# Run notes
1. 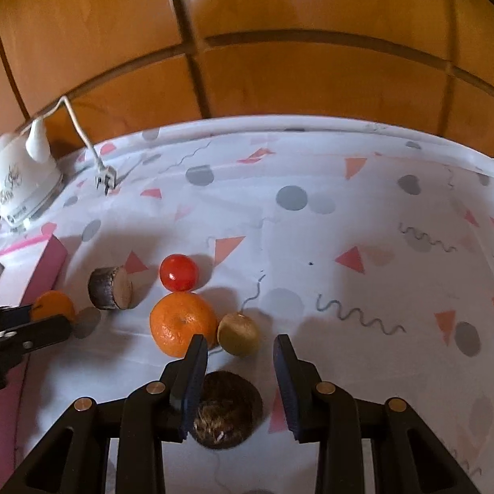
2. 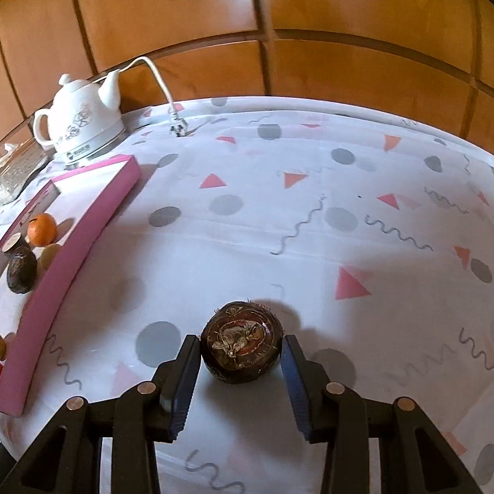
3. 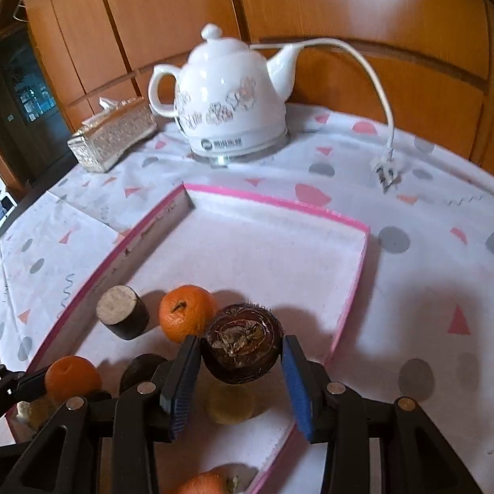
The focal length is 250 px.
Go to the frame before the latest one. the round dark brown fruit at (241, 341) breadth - 4 cm
